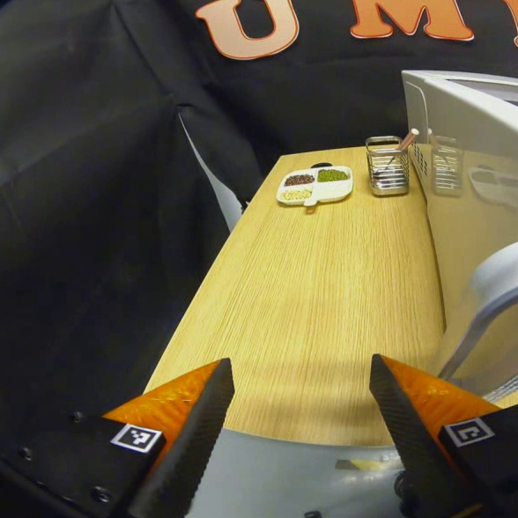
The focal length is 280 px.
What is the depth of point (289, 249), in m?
0.473
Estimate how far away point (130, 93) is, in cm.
61.6
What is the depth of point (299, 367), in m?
0.292
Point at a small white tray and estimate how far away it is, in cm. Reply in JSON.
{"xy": [325, 191], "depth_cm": 58.7}
